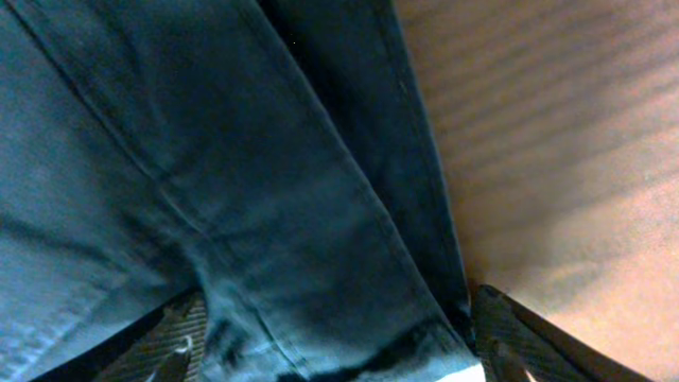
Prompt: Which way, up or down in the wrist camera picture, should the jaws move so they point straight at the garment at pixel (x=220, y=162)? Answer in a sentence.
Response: Go up to aim at the garment.

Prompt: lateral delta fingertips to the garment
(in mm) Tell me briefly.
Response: Maybe 27 mm left.

